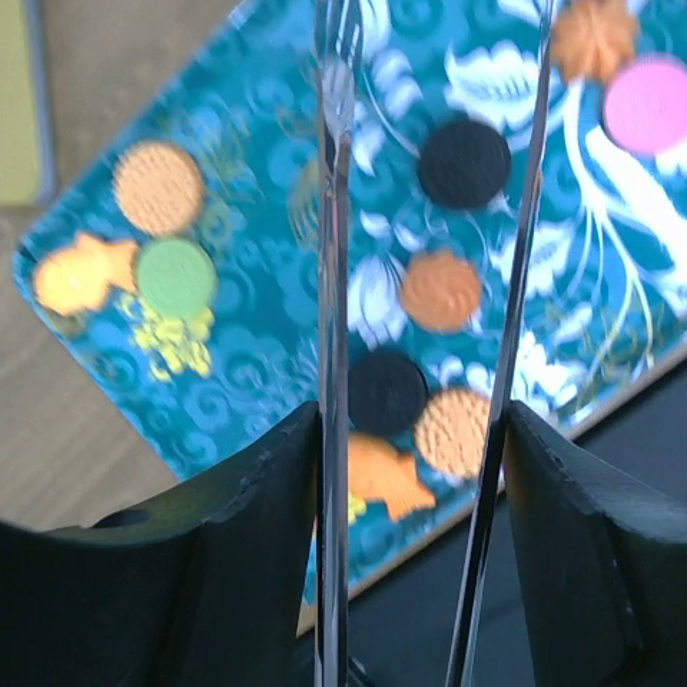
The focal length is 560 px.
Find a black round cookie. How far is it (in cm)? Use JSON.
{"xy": [465, 158], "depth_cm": 27.5}
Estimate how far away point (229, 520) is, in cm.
7.7
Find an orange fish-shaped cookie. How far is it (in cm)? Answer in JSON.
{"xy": [382, 473], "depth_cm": 30.0}
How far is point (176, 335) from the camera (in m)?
0.316
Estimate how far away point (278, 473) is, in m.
0.102
